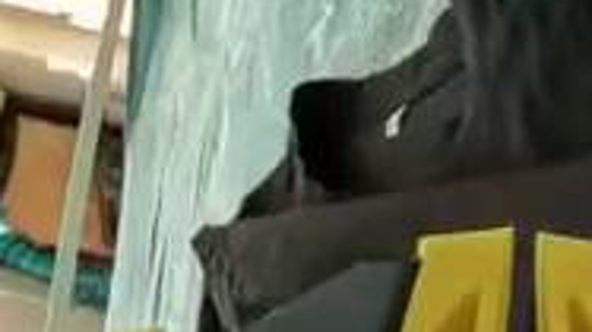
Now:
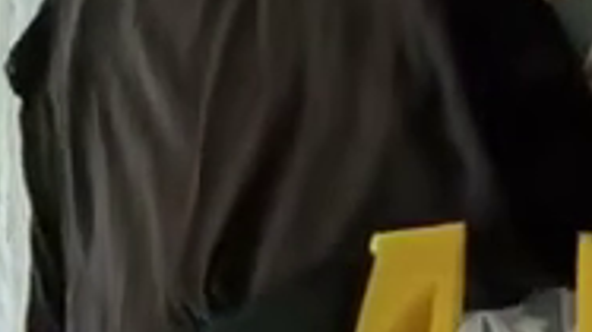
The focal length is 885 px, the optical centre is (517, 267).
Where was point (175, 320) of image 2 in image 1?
out of view
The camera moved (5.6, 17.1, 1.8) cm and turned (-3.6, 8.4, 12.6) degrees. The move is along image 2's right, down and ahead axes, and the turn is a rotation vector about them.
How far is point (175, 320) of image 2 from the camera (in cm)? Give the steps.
Match in image 1: out of view, so can't triangulate
Depth ≈ 37.3 cm
